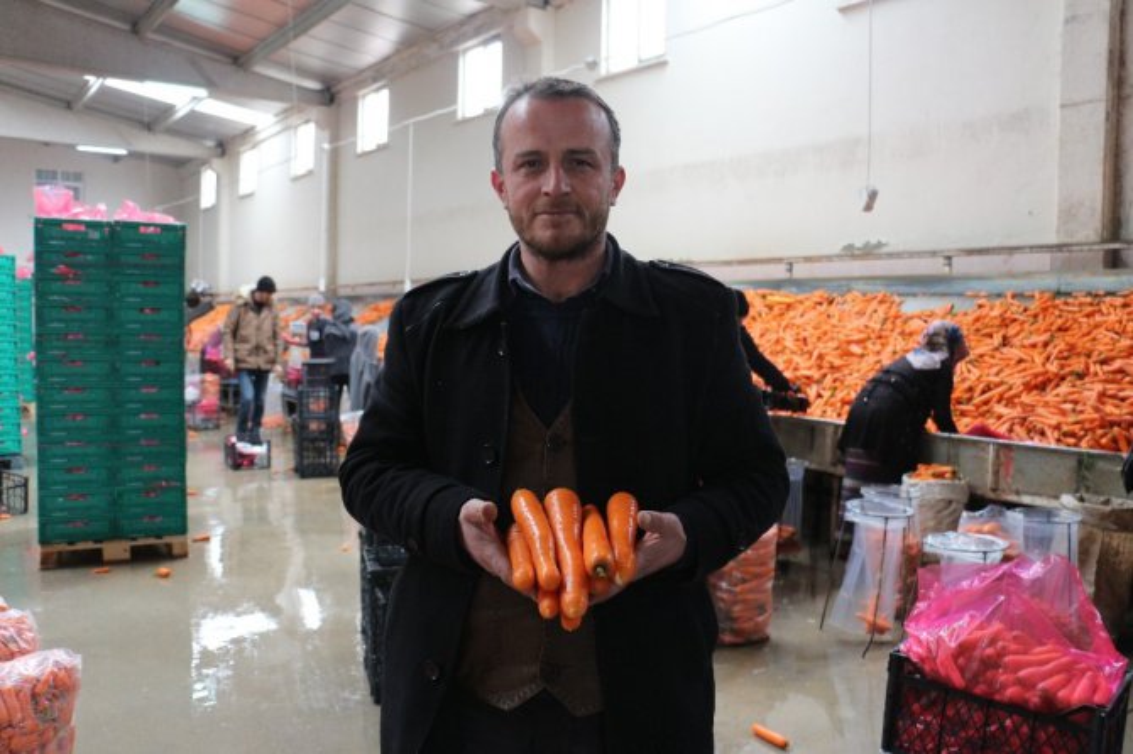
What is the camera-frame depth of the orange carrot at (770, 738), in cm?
343.9
